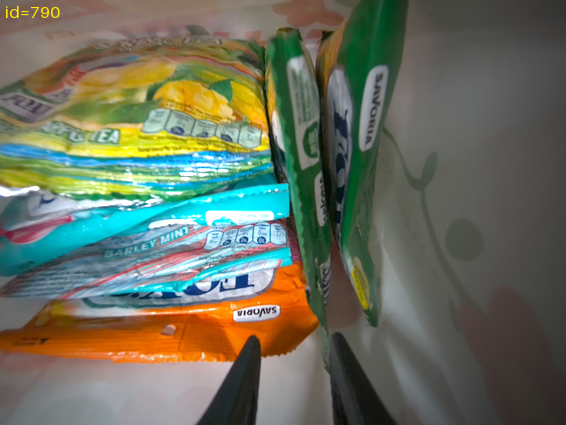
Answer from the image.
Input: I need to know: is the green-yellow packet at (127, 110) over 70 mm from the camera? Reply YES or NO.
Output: YES
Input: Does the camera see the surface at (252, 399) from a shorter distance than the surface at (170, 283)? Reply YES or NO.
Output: YES
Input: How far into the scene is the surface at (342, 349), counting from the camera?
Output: around 81 mm
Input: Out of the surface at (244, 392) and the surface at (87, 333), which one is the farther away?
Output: the surface at (87, 333)
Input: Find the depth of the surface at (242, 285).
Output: around 138 mm
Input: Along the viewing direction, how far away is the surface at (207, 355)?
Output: around 122 mm
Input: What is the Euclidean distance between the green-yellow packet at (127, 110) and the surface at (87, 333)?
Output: around 100 mm
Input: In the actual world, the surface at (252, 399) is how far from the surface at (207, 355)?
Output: around 53 mm
